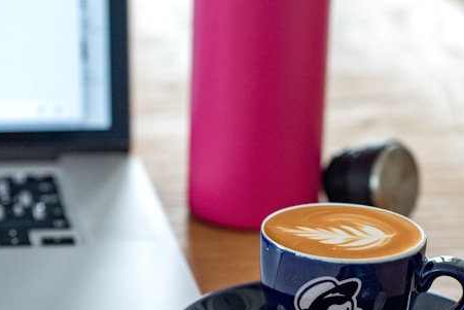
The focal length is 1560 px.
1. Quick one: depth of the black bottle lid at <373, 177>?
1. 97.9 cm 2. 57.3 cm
1.
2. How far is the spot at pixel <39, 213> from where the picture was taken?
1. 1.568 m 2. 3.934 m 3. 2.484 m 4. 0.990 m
4.
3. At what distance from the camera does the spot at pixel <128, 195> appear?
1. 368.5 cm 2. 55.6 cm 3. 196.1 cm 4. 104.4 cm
4.
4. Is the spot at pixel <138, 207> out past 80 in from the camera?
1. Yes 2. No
2.
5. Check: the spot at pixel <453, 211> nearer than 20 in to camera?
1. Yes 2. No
2.
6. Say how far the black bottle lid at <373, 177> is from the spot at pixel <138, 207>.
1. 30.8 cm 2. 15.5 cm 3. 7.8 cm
2.
